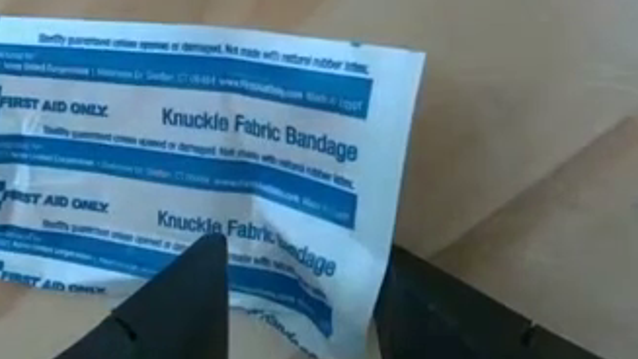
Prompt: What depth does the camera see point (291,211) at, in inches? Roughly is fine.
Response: 4 in, roughly.

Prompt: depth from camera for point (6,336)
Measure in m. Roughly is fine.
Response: Somewhere near 0.13 m.

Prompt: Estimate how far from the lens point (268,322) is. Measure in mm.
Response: Close to 116 mm.

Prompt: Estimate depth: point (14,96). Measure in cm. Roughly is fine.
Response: About 11 cm from the camera.

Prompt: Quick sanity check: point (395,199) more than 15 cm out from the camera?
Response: Nope

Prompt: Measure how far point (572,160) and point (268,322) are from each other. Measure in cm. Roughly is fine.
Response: Estimated: 6 cm.

